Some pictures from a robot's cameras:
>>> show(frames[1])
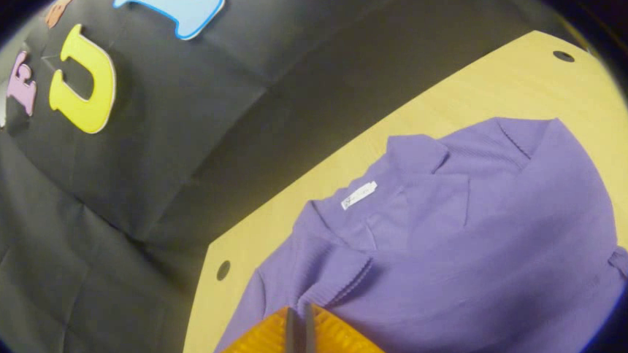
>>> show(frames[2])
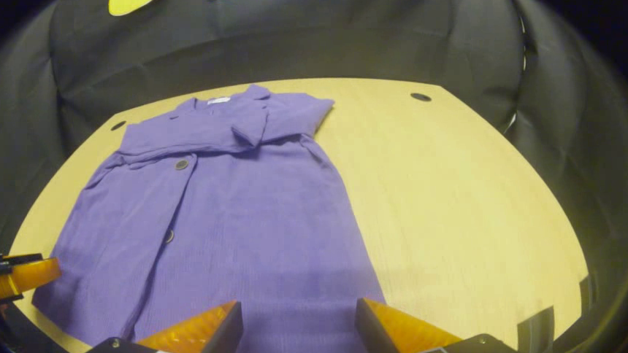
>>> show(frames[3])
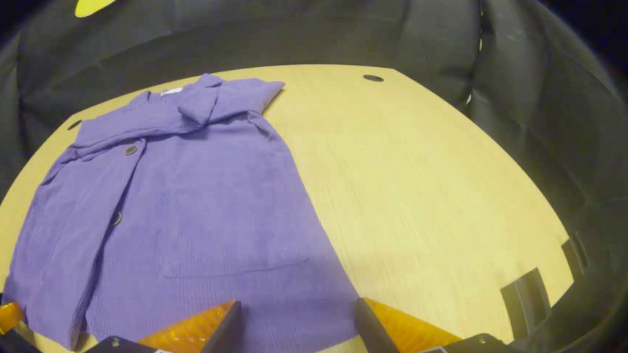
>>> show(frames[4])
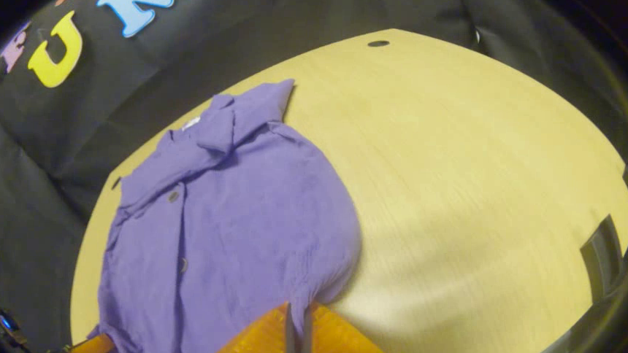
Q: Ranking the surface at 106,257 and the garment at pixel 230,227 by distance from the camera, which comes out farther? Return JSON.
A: {"estimate": "surface at 106,257"}
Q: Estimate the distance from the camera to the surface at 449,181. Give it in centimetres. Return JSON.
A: {"estimate_cm": 17.9}
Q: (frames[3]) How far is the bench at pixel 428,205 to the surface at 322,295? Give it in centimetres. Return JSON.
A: {"estimate_cm": 14.9}
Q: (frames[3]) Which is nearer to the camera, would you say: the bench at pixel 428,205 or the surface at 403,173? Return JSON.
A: {"estimate": "bench at pixel 428,205"}
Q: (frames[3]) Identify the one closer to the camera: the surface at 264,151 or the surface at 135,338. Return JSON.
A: {"estimate": "surface at 135,338"}
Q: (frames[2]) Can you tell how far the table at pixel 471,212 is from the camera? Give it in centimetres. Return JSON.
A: {"estimate_cm": 23.4}
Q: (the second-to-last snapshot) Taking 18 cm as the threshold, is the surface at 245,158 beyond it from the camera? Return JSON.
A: {"estimate": true}
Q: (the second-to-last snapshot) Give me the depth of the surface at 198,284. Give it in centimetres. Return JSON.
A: {"estimate_cm": 13.8}
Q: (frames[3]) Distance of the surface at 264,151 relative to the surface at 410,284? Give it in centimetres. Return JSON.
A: {"estimate_cm": 21.1}
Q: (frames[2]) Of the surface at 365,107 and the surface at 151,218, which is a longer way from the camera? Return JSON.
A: {"estimate": "surface at 365,107"}
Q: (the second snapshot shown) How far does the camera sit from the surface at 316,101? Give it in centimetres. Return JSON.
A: {"estimate_cm": 42.9}
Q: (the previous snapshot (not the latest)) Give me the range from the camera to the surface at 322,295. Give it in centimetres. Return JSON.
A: {"estimate_cm": 14.4}
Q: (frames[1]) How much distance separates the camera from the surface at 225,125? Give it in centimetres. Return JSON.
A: {"estimate_cm": 39.8}
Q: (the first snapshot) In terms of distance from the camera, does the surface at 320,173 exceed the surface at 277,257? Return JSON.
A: {"estimate": true}
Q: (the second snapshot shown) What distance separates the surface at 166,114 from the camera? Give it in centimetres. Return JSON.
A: {"estimate_cm": 46.9}
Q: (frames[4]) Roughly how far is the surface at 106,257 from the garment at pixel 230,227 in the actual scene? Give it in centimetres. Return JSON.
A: {"estimate_cm": 30.2}
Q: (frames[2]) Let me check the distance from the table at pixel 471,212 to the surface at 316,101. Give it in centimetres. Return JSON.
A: {"estimate_cm": 33.9}
